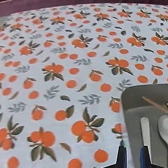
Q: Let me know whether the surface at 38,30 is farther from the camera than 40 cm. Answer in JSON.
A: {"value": true}
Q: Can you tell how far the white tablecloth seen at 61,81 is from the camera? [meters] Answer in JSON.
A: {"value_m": 0.380}
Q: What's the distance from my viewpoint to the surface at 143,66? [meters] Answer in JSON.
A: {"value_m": 0.393}
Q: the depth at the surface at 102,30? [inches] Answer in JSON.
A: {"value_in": 20.1}
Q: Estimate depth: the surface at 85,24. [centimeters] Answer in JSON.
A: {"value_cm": 54.2}
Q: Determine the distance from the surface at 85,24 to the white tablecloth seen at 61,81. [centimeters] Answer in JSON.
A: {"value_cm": 23.9}
